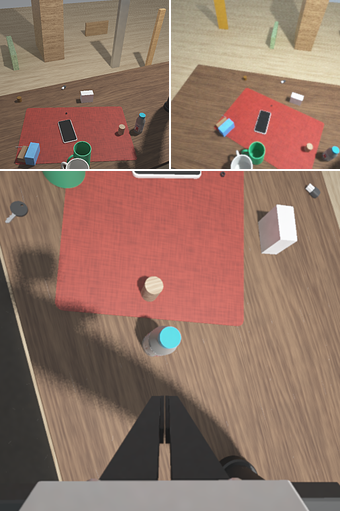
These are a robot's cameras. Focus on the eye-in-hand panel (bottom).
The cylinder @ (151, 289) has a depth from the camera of 40 cm.
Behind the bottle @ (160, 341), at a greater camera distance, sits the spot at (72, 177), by 8 cm.
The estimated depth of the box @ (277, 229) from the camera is 48 cm.
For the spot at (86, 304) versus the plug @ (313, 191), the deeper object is the plug @ (313, 191).
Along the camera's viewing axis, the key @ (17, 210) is 40 cm out.
